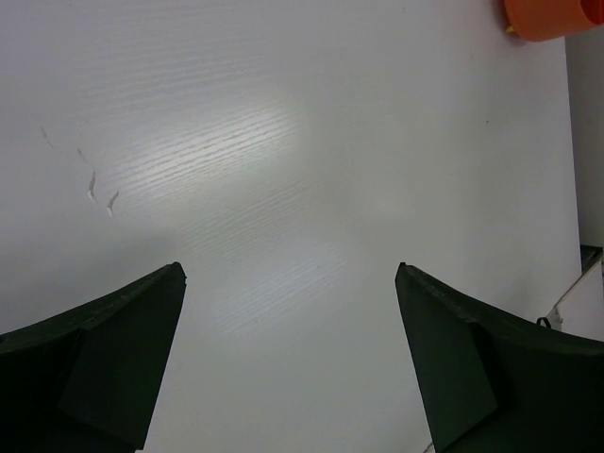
Question: So how far away from us is pixel (x=524, y=377) in this picture?
A: 12cm
B: 20cm
C: 6cm
D: 36cm
Answer: C: 6cm

Question: What's the depth of pixel (x=24, y=208) in this frame?
A: 24cm
B: 50cm
Answer: A: 24cm

Question: Find the distance between pixel (x=524, y=377) and pixel (x=373, y=83).
A: 19cm
B: 37cm
C: 10cm
D: 73cm
Answer: B: 37cm

Question: Let me know the depth of pixel (x=370, y=112).
A: 13cm
B: 22cm
C: 7cm
D: 39cm
Answer: D: 39cm

Question: Pixel (x=373, y=83) closer than 65cm to the lens?
A: Yes
B: No
Answer: A: Yes

Question: camera to pixel (x=286, y=150) distance pls
A: 22cm
B: 15cm
C: 34cm
D: 10cm
Answer: C: 34cm

Question: So how far away from us is pixel (x=503, y=54) in this picture?
A: 52cm
B: 204cm
C: 406cm
D: 103cm
Answer: A: 52cm

Question: Depth estimate for pixel (x=428, y=212), please.
A: 46cm
B: 32cm
C: 23cm
D: 16cm
Answer: A: 46cm

